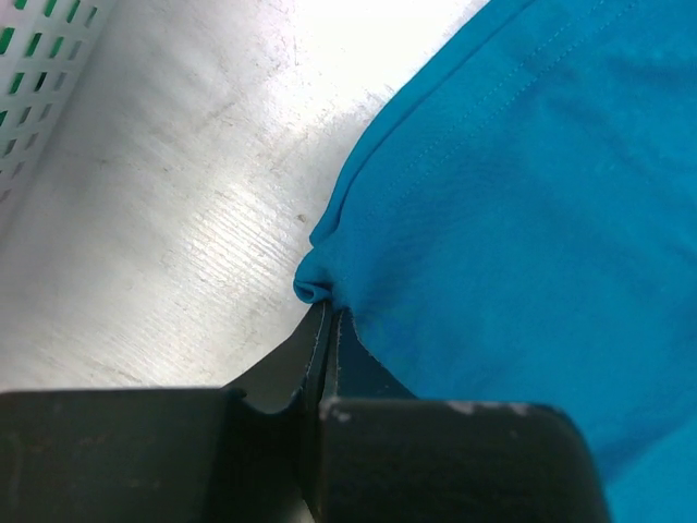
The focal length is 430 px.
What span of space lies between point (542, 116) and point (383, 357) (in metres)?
0.110

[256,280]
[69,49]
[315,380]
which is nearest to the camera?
[315,380]

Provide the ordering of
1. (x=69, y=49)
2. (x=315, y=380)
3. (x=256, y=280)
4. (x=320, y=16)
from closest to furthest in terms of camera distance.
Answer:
(x=315, y=380) < (x=69, y=49) < (x=320, y=16) < (x=256, y=280)

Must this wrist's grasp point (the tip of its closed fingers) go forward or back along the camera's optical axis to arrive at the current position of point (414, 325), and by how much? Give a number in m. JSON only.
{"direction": "forward", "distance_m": 0.026}

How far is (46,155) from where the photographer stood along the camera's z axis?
0.510 feet

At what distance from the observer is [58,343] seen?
176 mm

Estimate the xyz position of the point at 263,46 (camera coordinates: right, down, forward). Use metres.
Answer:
(-0.028, -0.075, 0.145)

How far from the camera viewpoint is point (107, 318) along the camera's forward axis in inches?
6.81

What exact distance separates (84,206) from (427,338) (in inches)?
5.64

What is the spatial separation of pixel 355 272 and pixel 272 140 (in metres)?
0.059

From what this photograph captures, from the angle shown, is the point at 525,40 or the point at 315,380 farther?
the point at 525,40

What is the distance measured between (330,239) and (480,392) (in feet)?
0.301

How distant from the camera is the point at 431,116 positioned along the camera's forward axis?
154 mm

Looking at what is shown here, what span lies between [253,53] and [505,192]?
10.3cm

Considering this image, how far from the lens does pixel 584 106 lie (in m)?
0.150

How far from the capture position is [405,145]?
15.7 cm

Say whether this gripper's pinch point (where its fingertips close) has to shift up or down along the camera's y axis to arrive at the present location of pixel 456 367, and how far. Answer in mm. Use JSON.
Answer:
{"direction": "down", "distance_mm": 25}

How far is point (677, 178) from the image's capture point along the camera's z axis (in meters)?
0.155

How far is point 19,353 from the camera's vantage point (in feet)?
0.583

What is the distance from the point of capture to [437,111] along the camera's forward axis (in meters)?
0.154

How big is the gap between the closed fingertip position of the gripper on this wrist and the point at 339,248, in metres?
0.030

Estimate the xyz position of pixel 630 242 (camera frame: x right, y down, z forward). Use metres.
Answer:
(0.109, -0.009, 0.162)

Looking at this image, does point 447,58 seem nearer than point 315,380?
No

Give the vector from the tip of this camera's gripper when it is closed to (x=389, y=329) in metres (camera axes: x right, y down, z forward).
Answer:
(0.023, 0.009, 0.027)

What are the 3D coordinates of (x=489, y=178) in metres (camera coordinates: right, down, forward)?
(0.053, -0.033, 0.158)

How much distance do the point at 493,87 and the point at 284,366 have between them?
12.3 centimetres

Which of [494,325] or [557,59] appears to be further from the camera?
[494,325]
